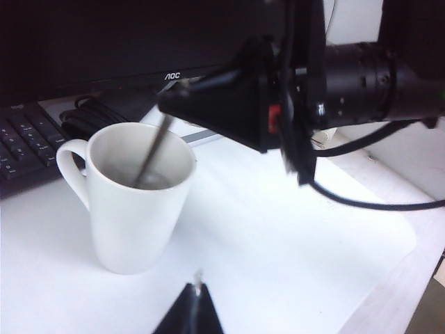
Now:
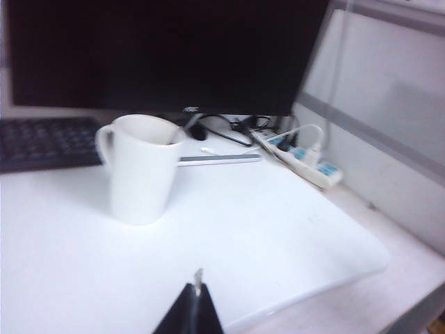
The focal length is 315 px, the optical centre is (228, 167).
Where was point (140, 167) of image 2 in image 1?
[140, 217]
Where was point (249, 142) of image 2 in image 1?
hidden
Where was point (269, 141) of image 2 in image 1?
hidden
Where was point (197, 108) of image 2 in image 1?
[178, 74]
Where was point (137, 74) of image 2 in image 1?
[93, 41]
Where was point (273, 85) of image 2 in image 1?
[270, 29]
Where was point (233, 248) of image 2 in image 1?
[261, 272]
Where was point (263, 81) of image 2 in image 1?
[260, 25]
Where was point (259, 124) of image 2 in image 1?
hidden
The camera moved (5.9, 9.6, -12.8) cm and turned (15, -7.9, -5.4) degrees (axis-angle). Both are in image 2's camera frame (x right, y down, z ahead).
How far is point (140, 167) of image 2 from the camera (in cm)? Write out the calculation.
In image 1: (140, 217)
Lens distortion: small
With the camera's turn undone = (140, 217) rotated by (-15, 7.9, 5.4) degrees = (172, 297)
Parallax in y = 297 - 167 = 130 px
Pixels from centre = 297 - 167 = 130 px
Depth = (focal length * move down - pixels from centre * move ahead) / parallax = (315 * 9.6 - 130 * (-12.8)) / 130 = (3024 - (-1664)) / 130 = 4688 / 130 = 36.1 cm
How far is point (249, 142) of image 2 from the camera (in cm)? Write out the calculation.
In image 1: hidden, so can't triangulate
Depth by eye: about 76.3 cm
